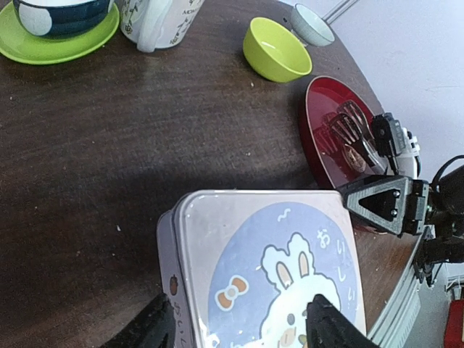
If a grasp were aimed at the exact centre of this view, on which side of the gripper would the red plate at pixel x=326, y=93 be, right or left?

Right.

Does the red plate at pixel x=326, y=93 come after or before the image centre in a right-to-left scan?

Before.

